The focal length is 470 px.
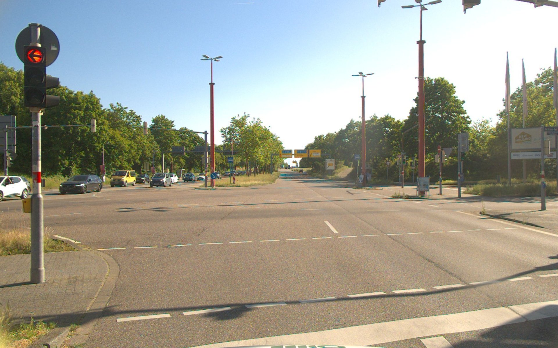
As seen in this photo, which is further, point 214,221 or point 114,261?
point 214,221

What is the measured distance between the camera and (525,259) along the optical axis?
8.74 m

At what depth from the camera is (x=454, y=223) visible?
14706mm

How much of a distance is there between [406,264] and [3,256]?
7.51 m

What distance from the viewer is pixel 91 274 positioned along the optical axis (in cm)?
731

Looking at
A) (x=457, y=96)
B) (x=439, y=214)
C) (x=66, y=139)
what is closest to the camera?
(x=439, y=214)

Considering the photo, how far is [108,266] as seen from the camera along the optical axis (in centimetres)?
784

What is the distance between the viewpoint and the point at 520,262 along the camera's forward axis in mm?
8463

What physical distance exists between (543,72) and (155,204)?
110 feet

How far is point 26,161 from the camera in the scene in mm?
60186

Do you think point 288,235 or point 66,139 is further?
point 66,139

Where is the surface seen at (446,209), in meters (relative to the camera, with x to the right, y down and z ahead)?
(6.90, 1.55, 19.82)

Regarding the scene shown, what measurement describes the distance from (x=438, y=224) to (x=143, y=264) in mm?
9612

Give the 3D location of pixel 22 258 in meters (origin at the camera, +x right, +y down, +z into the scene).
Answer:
(-4.90, 1.57, 8.81)

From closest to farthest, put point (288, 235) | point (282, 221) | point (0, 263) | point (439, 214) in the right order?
point (0, 263) → point (288, 235) → point (282, 221) → point (439, 214)

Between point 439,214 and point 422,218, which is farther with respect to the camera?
point 439,214

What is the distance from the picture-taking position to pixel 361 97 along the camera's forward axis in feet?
181

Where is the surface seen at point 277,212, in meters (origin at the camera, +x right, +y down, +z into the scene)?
(-0.21, 1.52, 18.03)

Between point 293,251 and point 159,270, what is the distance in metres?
2.93

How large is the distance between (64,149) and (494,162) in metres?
59.6

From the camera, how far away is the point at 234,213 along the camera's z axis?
17688mm

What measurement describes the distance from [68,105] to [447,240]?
2468 inches

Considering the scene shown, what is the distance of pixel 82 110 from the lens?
2479 inches
